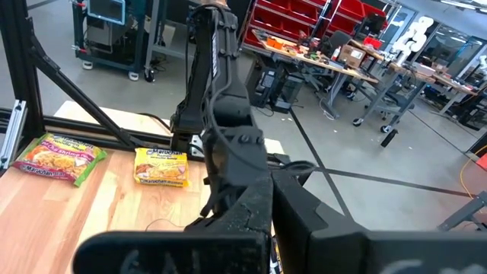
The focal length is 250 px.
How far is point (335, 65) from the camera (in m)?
3.262
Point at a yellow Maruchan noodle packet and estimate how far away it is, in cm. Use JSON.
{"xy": [161, 168], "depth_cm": 63.5}
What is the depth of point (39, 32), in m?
2.738
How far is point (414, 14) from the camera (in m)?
4.764
